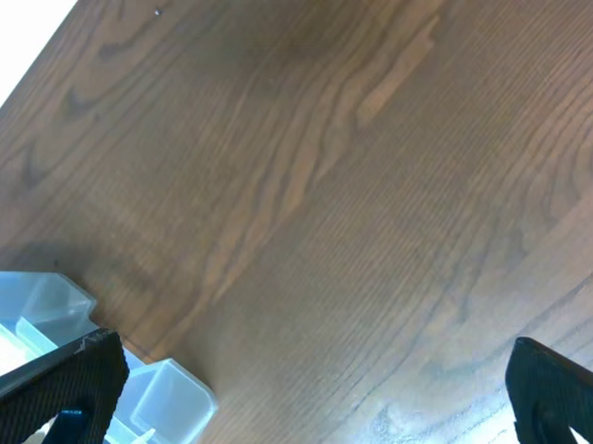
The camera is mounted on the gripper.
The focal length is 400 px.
Give me the difference in range between point <193, 170> and point <499, 83>, the first being farther. 0.07m
Estimate the real-world distance between point <224, 382> and point <321, 413>. 0.10m
Compare the depth of point <592, 339> and point <224, 382>; which is closer to the camera? Point <592, 339>
Give the depth of point <384, 320> relative to the camera. 0.36m
What's the as-the-crow-flies distance from point <193, 170> to point <592, 339>? 0.39m
Please report the distance between the lens and point <190, 317>. 0.41m
Work out how far point <321, 413> is from the camera's viewpoint. 0.37m
